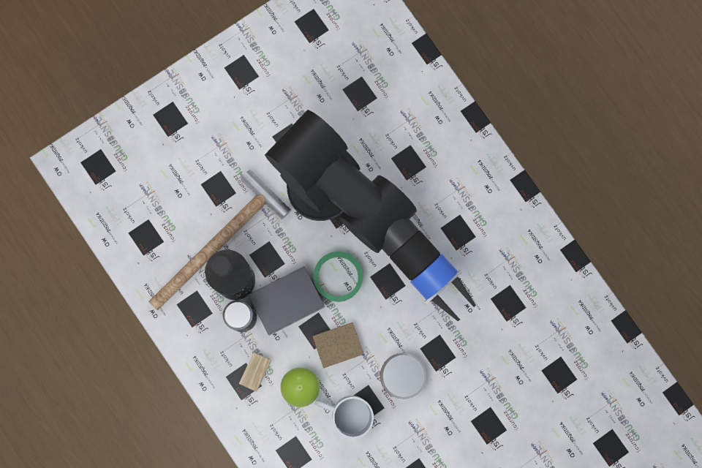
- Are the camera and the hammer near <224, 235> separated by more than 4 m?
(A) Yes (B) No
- (B)
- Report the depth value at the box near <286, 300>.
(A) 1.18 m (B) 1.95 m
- (B)
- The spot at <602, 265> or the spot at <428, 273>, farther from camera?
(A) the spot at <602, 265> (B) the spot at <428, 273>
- (A)
